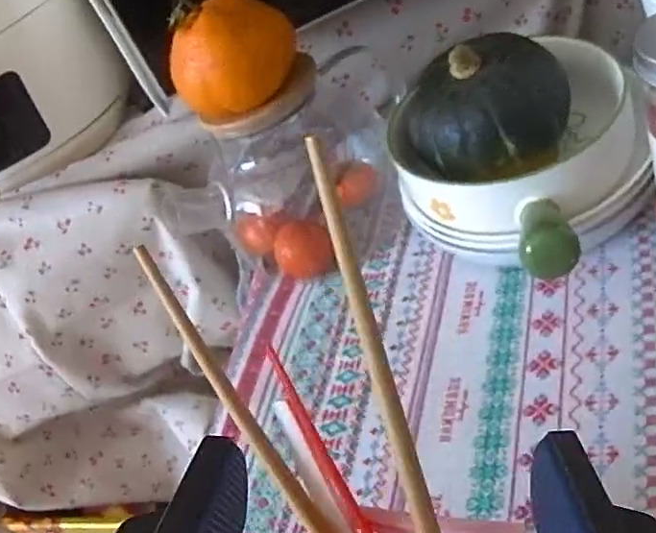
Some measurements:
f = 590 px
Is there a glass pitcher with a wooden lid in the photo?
Yes, there is a clear pitcher with a wooden lid.
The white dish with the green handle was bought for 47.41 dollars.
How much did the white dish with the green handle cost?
47.41 dollars
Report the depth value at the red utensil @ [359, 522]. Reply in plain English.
The distance between the lens and the red utensil @ [359, 522] is 22.5 cm.
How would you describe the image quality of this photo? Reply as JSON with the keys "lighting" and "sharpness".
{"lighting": "soft and fairly even", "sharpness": "slightly soft"}
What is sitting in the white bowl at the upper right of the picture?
A dark green squash
